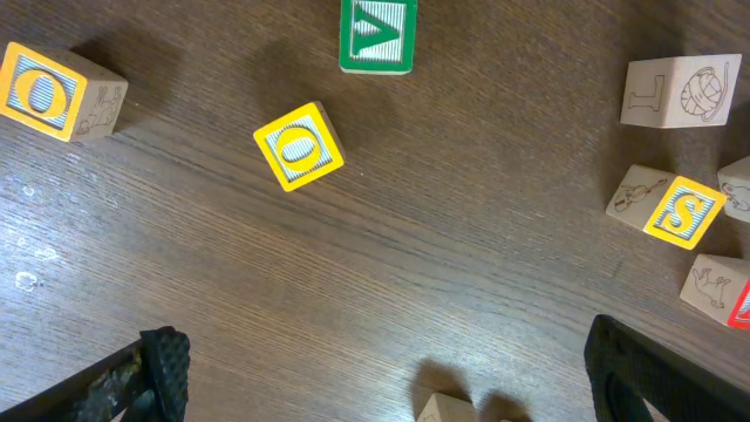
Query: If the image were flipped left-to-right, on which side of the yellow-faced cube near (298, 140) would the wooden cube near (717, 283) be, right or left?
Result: left
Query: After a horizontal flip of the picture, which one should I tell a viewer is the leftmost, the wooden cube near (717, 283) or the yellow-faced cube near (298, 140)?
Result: the wooden cube
